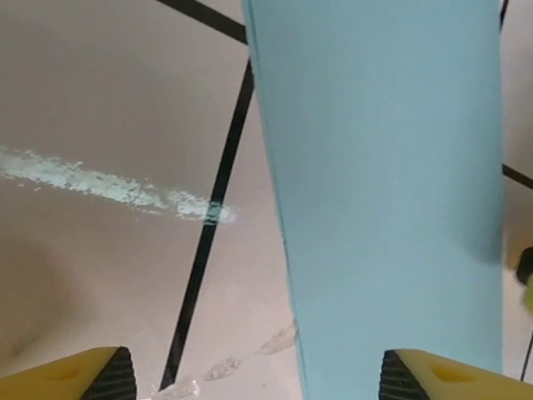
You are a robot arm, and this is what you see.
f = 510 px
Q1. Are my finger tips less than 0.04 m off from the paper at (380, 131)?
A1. no

